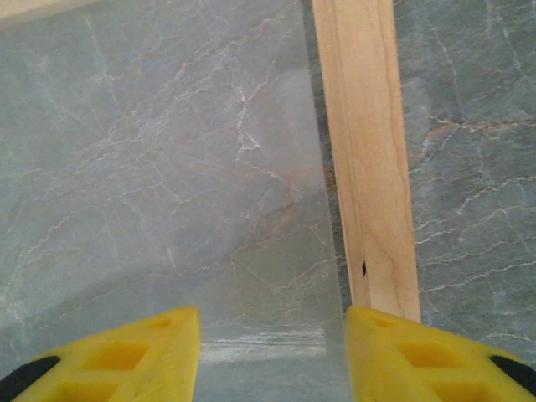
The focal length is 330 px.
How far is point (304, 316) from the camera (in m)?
0.127
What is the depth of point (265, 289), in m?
0.127
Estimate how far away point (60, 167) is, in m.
0.133
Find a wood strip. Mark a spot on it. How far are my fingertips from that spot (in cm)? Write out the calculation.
Where the fingertips would meet: at (272, 321), depth ≈ 9.3 cm
Wood strip: at (356, 35), depth ≈ 9.0 cm
Forward = object depth - fingertip depth = 9.0 - 9.3 = -0.3 cm
Right of the fingertips ≈ 2.3 cm
Down from the fingertips ≈ -8.0 cm
Straight-line distance = √(forward² + right² + down²) = √((-0.3)² + 2.3² + (-8.0)²) = 8.3 cm
